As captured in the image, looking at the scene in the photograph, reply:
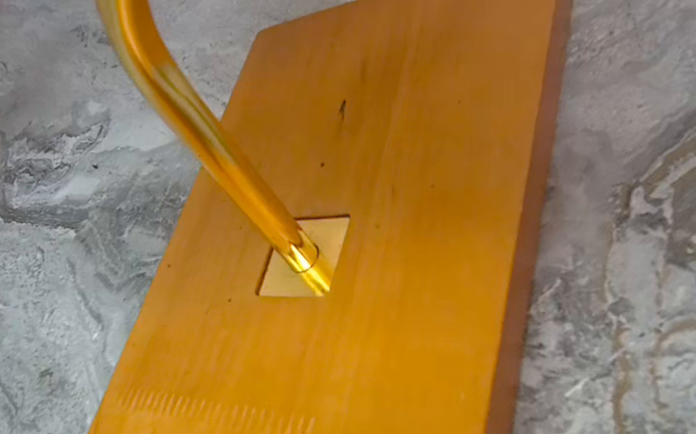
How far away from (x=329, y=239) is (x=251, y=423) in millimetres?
52

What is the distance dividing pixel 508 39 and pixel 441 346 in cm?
9.0

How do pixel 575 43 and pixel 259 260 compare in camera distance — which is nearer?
pixel 259 260

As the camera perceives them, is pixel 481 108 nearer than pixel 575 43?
Yes

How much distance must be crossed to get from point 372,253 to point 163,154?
0.540ft

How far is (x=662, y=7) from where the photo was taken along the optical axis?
7.47 inches

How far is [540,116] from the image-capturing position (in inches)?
6.26

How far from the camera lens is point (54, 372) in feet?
0.744

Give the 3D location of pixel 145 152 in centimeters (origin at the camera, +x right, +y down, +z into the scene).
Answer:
(-10.2, -2.8, 29.0)

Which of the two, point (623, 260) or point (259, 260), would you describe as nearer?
point (623, 260)

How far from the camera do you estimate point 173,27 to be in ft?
1.174

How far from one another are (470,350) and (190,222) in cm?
11.4

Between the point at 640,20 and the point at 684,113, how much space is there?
0.129 ft

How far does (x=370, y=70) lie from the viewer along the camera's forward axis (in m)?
0.197

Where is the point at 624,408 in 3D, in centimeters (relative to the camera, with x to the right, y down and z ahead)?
(6.1, 4.0, 12.6)

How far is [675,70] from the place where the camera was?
0.570ft

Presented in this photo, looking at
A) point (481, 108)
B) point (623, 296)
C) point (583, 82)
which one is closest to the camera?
point (623, 296)

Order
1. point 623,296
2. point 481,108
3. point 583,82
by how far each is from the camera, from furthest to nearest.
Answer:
point 583,82, point 481,108, point 623,296

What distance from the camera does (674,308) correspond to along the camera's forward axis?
5.30 inches

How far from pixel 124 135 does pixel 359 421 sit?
0.779ft

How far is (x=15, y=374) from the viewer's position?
239 mm

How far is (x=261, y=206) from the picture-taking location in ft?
0.444

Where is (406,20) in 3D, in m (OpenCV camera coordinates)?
(0.018, -0.058, 0.202)
